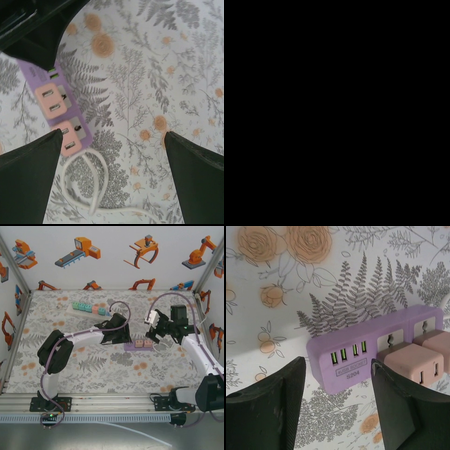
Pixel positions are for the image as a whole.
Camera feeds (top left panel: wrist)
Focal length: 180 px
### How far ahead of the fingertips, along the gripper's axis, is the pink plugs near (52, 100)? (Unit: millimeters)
Around 65 millimeters to go.

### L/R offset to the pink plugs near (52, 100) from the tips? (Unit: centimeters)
Best guess: 7.1 centimeters to the left.

